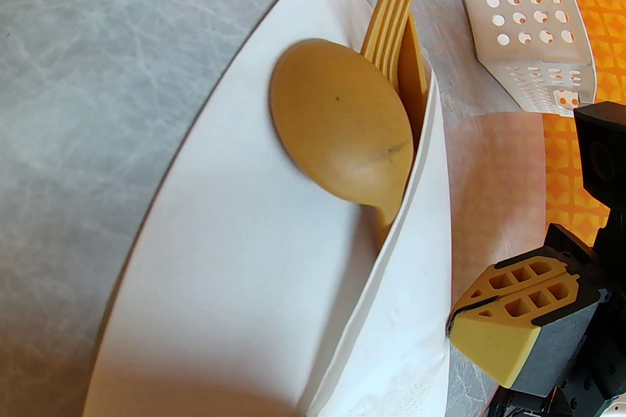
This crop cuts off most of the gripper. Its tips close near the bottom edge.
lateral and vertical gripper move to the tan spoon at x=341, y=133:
right 0.016 m, up 0.073 m
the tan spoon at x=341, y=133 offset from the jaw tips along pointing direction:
0.014 m
